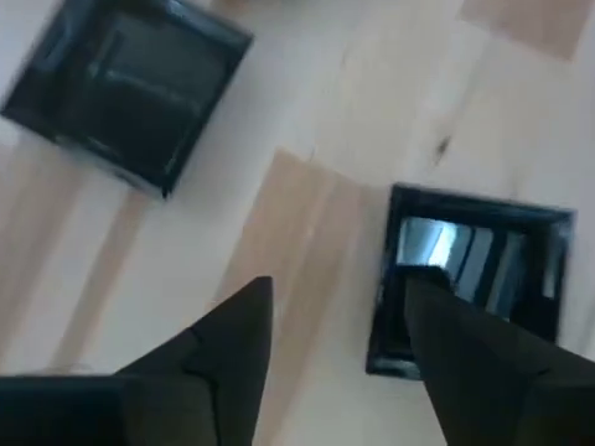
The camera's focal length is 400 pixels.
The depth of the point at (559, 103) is 5.9 inches.
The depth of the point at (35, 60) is 5.3 inches.
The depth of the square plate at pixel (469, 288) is 5.5 inches.
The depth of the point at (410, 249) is 5.4 inches.
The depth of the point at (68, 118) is 5.4 inches.
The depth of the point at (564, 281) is 5.2 inches.
